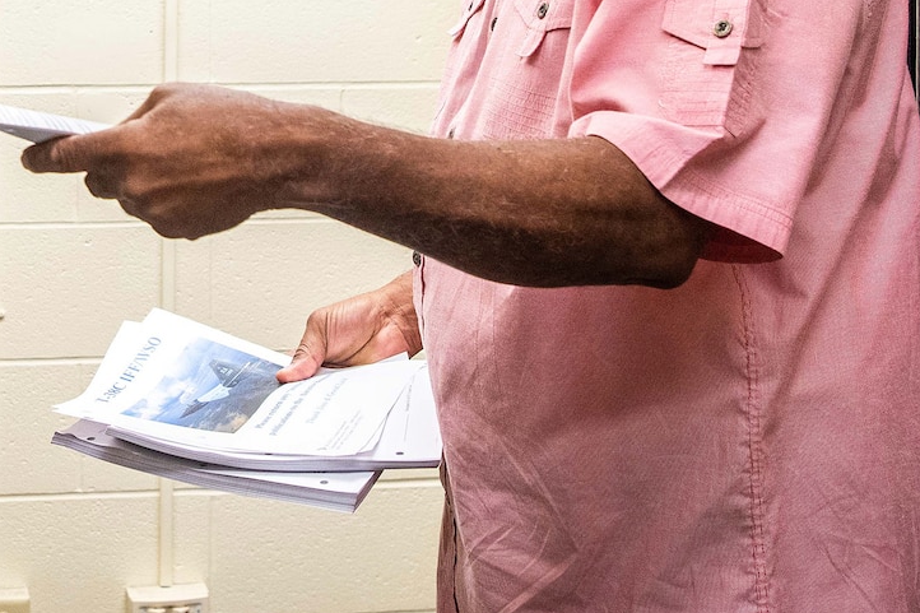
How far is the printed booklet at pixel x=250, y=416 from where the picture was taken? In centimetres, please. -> About 161.5 cm
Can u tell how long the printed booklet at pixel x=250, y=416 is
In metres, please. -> About 0.278 m
